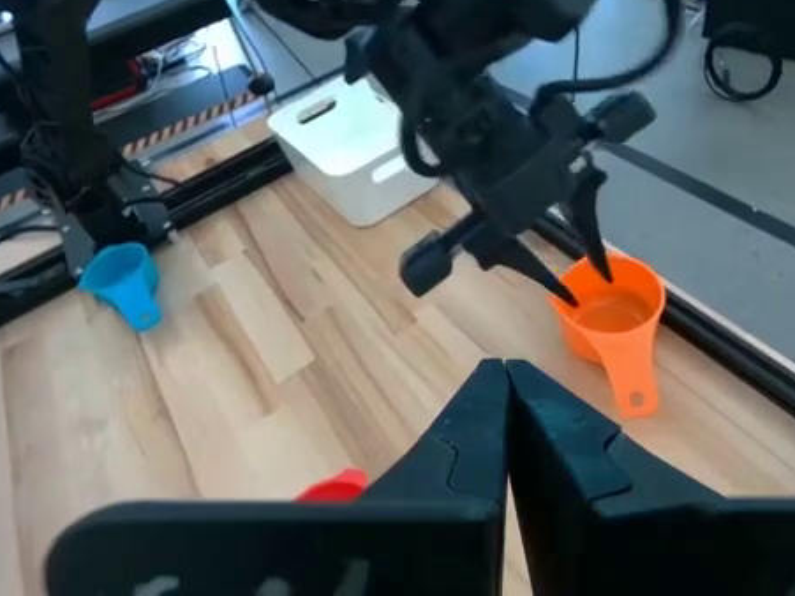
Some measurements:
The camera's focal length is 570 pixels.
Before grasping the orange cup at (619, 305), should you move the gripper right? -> Yes.
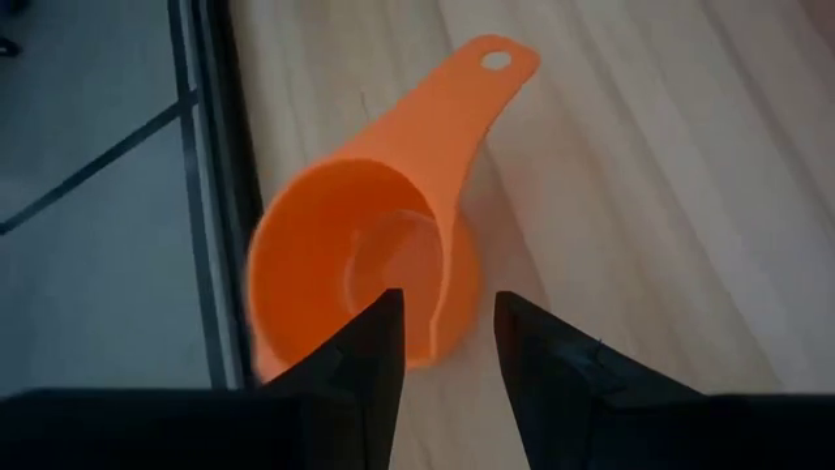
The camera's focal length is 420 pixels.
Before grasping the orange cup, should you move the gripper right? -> No.
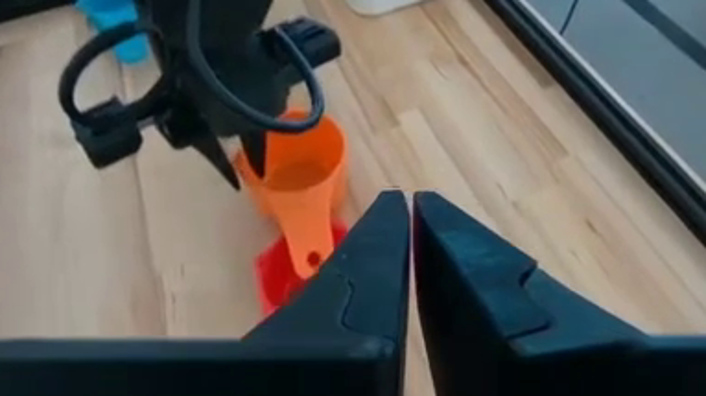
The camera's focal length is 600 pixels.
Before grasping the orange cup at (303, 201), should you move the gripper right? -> No.
